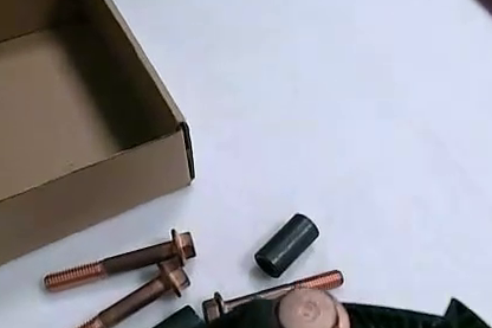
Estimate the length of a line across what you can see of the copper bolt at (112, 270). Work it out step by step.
Actual size ≈ 7.2 cm
Opposite edges: (56, 291), (192, 242)
Size in the image = sqrt((192 - 56)^2 + (291 - 242)^2) = 145 px
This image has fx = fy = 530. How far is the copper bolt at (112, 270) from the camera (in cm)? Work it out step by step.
Distance from the camera = focal length * actual size / size in the image = 530 * 7.2 / 145 = 26.3 cm
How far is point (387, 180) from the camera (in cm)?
32.3
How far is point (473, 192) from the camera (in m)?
0.326
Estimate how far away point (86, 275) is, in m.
0.266
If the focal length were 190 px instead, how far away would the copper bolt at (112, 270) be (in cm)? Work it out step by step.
Distance from the camera = focal length * actual size / size in the image = 190 * 7.2 / 145 = 9.4 cm
